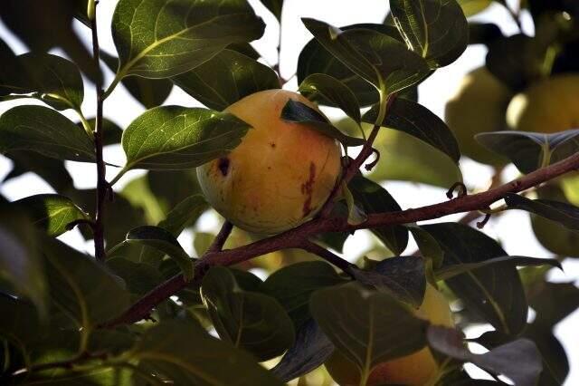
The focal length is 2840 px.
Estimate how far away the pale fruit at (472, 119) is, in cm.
154.8
